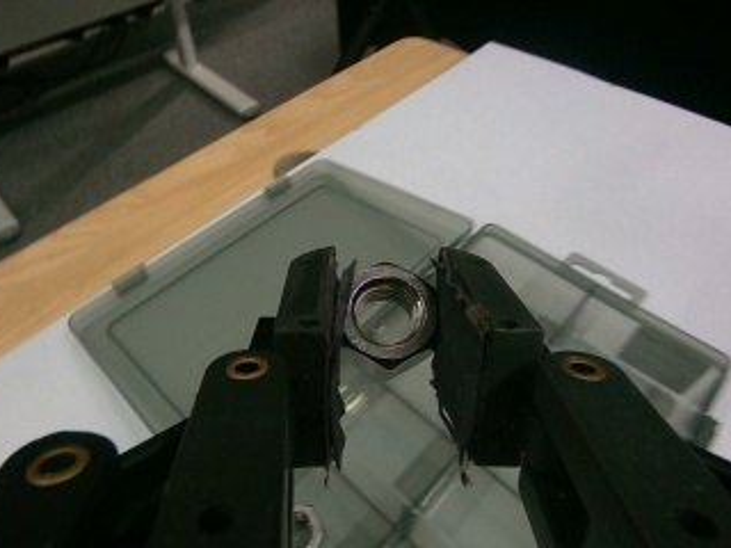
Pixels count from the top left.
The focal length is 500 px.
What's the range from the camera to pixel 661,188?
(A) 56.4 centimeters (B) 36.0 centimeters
(B) 36.0 centimeters
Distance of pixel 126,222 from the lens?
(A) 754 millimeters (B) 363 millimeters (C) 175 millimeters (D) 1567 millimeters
(B) 363 millimeters
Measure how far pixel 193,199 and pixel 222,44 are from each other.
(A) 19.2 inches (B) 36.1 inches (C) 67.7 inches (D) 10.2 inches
(C) 67.7 inches
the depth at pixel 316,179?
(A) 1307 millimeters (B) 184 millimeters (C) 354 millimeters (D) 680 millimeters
(C) 354 millimeters
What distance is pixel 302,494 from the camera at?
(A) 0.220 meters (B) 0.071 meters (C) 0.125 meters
(A) 0.220 meters
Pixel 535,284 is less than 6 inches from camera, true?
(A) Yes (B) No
(B) No
